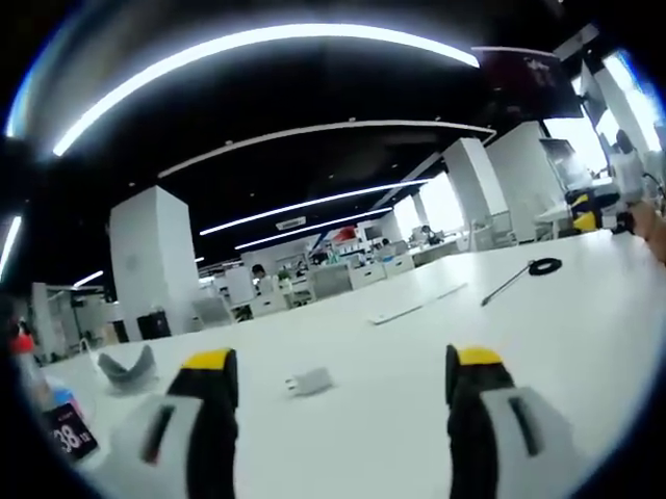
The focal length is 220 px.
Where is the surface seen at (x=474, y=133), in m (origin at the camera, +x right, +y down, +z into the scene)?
(3.047, -2.561, 3.673)

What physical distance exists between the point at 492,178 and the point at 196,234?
675.7cm

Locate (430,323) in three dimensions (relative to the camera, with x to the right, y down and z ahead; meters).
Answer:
(0.181, 0.146, 0.381)

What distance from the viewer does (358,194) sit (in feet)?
17.599

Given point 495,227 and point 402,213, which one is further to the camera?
point 402,213

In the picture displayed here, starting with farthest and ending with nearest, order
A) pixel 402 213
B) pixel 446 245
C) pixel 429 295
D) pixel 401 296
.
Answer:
pixel 402 213 > pixel 446 245 > pixel 401 296 > pixel 429 295

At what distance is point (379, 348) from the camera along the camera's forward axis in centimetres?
34.8

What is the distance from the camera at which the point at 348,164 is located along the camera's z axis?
4084mm

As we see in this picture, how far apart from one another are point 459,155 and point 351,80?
3.045 meters

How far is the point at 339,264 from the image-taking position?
6.722 ft

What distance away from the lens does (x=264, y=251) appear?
188.71 inches

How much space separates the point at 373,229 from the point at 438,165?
2.550m

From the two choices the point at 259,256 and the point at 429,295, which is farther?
the point at 259,256

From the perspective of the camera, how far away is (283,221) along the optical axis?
4909 millimetres

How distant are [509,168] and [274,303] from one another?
5525 mm

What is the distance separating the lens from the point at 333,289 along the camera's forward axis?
6.694ft

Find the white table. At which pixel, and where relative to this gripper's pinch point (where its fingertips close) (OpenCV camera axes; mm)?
[416, 416], offset (79, 110, 30)

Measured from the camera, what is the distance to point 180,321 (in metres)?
2.060
